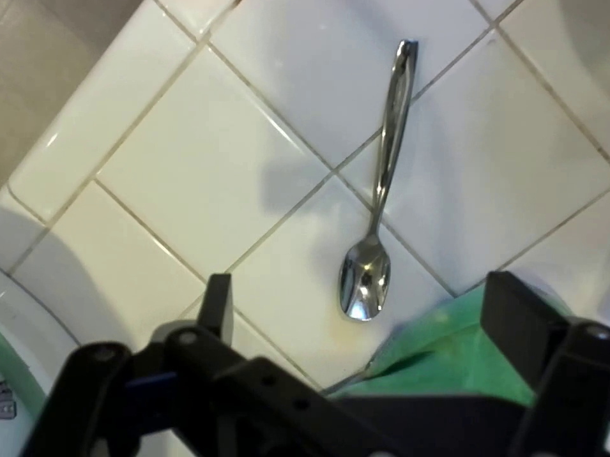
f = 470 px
Estimate the distance from the camera to pixel (43, 79). Use centimeters. Number only.
121.2

What is the distance between the camera and pixel (431, 24) (centimeters)? Number only.
25.0

what depth is pixel (149, 288) at
Use centimeters. Number only.
31.1

Where along the depth axis is pixel (492, 136), counting from the camera (centimeters)? Number only.
26.6

